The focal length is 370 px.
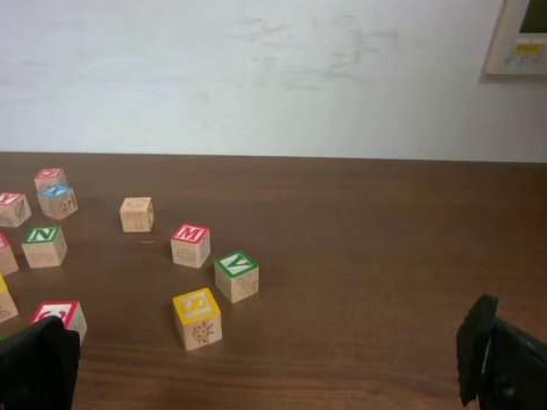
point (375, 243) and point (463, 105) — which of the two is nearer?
point (375, 243)

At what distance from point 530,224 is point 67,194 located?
1.868ft

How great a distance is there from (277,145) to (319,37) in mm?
175

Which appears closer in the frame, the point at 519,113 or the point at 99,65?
the point at 99,65

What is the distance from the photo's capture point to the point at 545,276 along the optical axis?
0.388 meters

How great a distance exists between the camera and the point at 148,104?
57.3cm

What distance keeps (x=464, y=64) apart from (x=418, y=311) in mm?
409

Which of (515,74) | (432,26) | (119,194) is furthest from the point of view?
(515,74)

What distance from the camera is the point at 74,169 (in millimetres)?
557

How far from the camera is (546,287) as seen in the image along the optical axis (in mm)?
374

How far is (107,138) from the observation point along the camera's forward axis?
60.0cm

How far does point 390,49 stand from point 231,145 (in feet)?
0.915

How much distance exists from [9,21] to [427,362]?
0.666m

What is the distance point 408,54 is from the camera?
1.812 feet

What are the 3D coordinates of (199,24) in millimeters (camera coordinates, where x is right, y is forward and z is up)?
(-105, 518, 257)

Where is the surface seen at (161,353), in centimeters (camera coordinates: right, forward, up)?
(-8.8, 28.2, -11.6)

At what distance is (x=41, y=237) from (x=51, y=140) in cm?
31.7

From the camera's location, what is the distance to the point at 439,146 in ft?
2.068

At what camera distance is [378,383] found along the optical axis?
10.72 inches

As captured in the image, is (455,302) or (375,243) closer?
(455,302)

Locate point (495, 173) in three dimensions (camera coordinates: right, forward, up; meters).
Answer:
(0.348, 0.604, 0.049)

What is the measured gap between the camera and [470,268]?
39.4 centimetres

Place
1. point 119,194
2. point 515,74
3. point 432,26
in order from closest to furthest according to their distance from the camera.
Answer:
point 119,194 → point 432,26 → point 515,74
